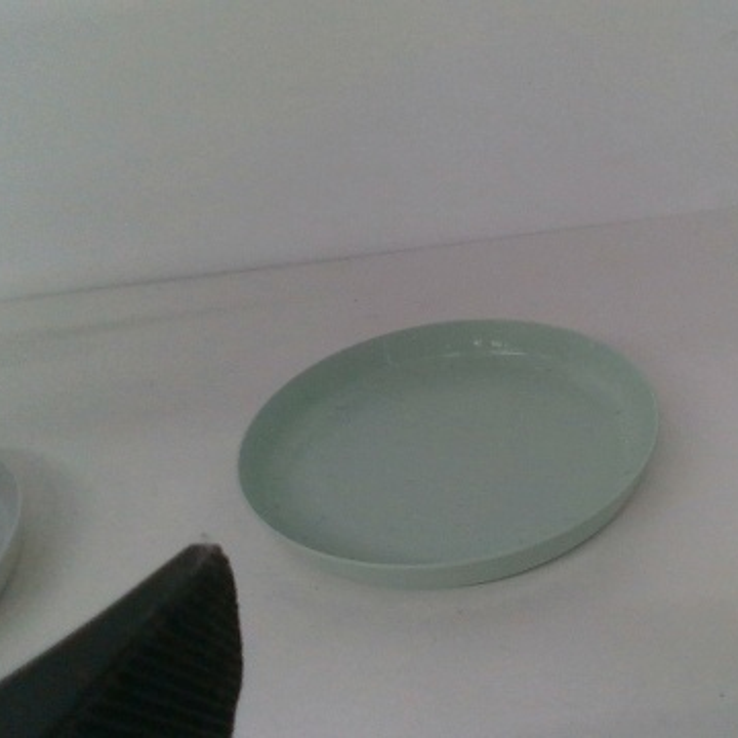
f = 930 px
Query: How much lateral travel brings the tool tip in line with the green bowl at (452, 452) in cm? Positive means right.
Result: -1.6
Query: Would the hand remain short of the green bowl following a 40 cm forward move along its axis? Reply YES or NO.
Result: NO.
